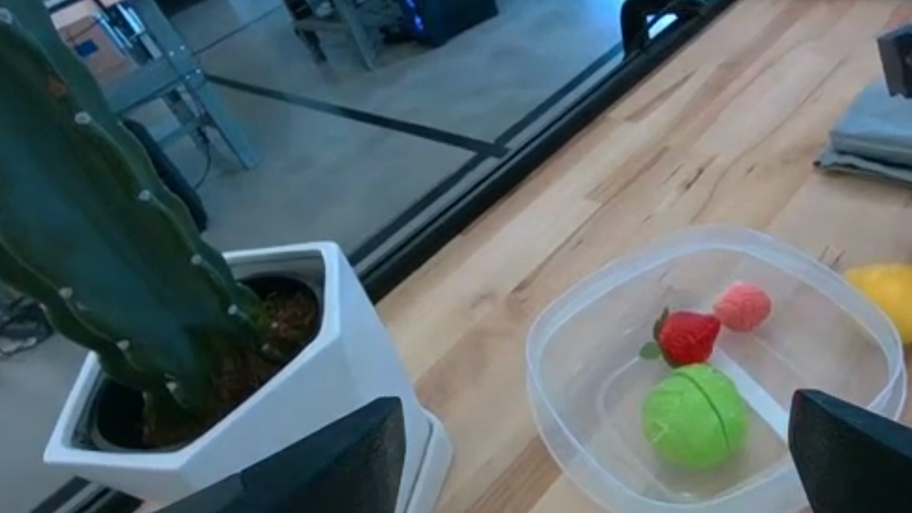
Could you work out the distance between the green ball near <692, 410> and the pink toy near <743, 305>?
Roughly 9.7 centimeters
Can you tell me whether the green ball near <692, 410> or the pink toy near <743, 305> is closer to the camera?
The green ball
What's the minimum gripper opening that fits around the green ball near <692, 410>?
Roughly 5.0 centimeters
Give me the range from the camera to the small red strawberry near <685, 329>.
Roughly 34.6 centimeters
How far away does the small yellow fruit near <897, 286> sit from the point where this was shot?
Roughly 32.6 centimeters
